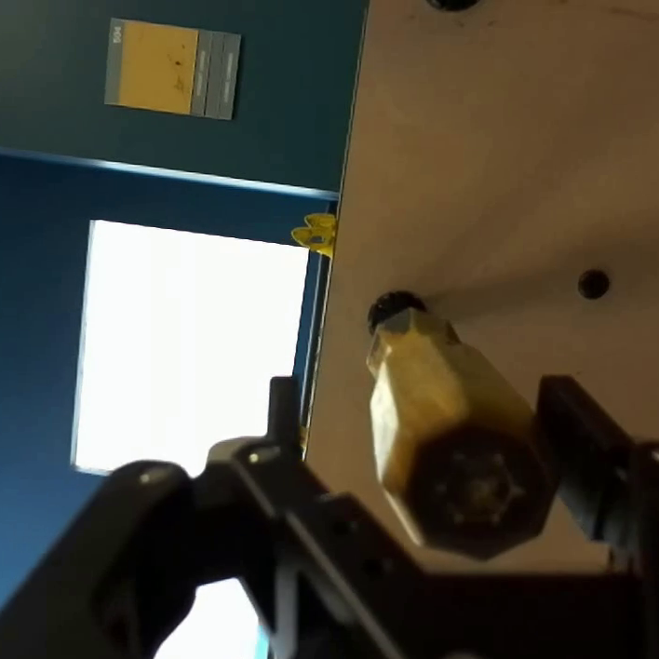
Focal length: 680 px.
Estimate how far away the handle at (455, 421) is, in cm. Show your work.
Physical size ≈ 3.4 cm
Edges: (372, 445), (526, 401)
Apparent size = sqrt((526 - 372)^2 + (445 - 401)^2) = 160 px
Depth = focal length * physical size / apparent size = 680 * 3.4 / 160 = 14.4 cm
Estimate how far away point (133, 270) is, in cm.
287.3
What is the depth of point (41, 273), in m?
2.886
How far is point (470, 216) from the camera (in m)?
0.304
